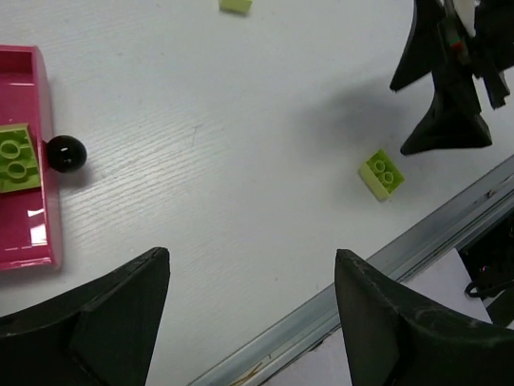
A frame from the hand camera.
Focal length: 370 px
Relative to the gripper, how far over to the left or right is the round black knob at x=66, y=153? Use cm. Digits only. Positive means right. -14.9
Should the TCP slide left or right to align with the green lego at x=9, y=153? left
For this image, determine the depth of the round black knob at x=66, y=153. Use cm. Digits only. 28.9
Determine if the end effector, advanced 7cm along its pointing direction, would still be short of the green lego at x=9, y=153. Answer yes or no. Yes
